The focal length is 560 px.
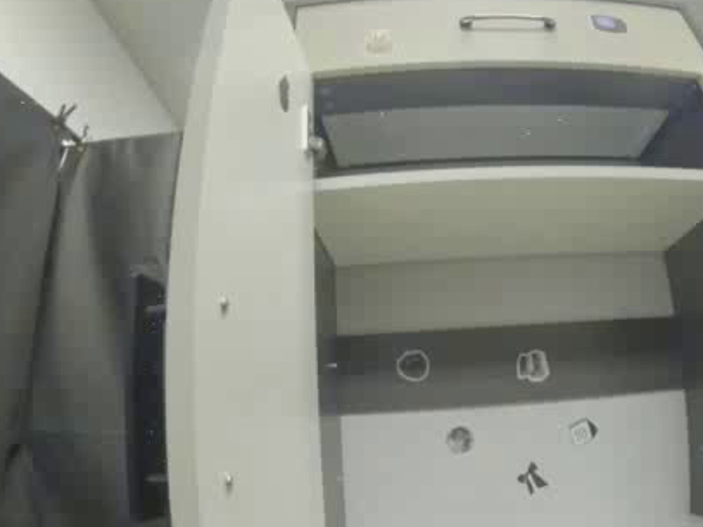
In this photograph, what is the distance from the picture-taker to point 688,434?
667 mm

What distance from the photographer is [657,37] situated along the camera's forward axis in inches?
24.52

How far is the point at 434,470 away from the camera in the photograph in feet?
2.322

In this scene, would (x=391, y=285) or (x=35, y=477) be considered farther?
(x=35, y=477)

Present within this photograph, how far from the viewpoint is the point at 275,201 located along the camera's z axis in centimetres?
43.4

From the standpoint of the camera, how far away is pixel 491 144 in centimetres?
82.2

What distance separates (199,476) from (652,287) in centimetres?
76.2

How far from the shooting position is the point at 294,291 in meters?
0.465

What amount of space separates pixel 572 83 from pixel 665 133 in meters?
0.193

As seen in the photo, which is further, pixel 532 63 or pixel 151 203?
pixel 151 203

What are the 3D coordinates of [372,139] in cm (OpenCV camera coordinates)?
(3.0, -21.4, 81.4)

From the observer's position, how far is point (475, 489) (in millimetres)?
693

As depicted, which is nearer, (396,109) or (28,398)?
(396,109)

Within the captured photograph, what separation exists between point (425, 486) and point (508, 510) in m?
0.127

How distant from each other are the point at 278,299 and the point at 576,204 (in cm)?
41.3

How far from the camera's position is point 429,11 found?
687mm

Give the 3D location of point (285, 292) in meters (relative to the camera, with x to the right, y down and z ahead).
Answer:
(-0.052, 0.026, 0.434)

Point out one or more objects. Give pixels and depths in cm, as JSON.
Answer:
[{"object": "open white shoe cabinet", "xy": [503, 38], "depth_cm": 64.9}]
